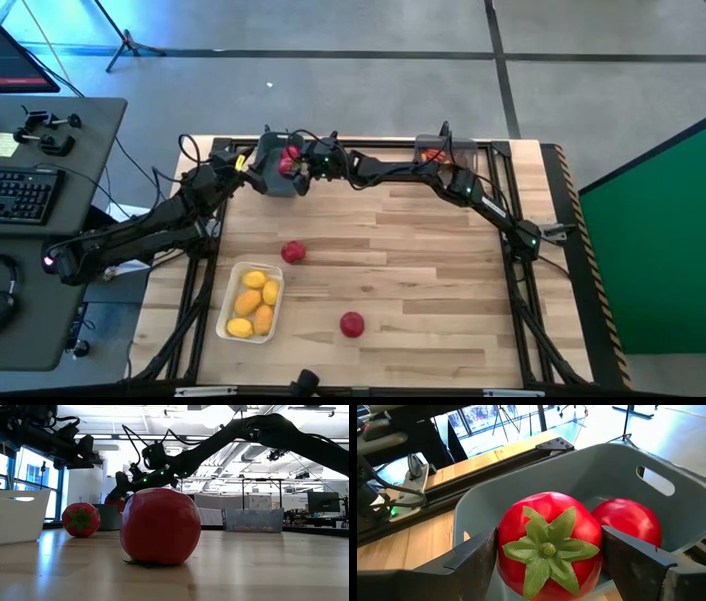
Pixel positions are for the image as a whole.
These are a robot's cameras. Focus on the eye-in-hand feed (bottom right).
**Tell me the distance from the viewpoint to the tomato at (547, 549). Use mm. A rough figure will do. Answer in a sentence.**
The range from the camera to the tomato at (547, 549) is 85 millimetres.

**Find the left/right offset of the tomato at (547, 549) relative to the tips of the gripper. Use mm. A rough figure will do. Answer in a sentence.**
The side-to-side move that centers the gripper on the tomato at (547, 549) is 4 millimetres to the left.

